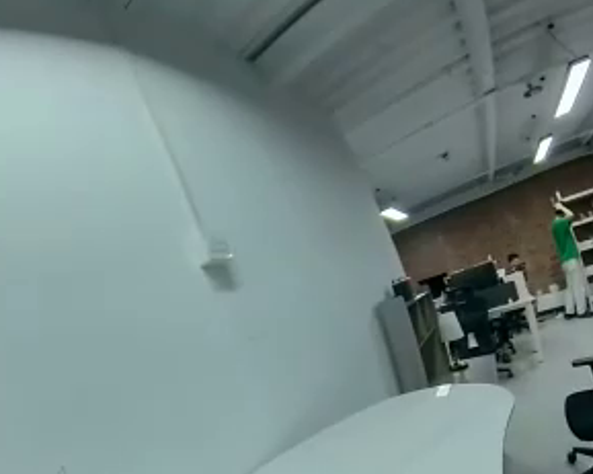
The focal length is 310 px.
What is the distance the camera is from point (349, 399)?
1.102 m

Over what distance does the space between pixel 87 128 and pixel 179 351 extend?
24.65 inches

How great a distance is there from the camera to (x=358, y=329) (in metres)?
1.389

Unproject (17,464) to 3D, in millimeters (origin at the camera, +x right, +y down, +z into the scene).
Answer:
(-415, 315, 254)

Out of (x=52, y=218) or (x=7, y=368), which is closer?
(x=7, y=368)

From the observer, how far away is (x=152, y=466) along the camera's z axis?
0.427 meters

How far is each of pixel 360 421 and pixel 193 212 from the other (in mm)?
761

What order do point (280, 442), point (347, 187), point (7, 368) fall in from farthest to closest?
point (347, 187), point (280, 442), point (7, 368)

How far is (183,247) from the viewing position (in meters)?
0.776

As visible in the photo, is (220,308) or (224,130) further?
(224,130)

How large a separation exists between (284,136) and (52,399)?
156.5 centimetres

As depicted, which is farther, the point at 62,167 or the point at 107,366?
the point at 62,167

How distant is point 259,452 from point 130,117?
100.5cm

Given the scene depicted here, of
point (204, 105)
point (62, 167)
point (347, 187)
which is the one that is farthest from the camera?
point (347, 187)

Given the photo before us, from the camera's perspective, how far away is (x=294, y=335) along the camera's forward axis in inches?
38.62

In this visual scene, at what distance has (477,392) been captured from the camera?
775mm

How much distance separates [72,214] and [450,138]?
4380mm

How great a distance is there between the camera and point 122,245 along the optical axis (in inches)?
24.90

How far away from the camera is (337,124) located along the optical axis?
9.227 ft

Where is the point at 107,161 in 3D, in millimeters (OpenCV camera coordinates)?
(-445, -221, 721)

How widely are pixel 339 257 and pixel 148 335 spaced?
42.80 inches

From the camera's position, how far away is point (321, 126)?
233.5cm

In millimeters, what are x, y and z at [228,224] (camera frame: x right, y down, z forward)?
(-201, -43, 969)
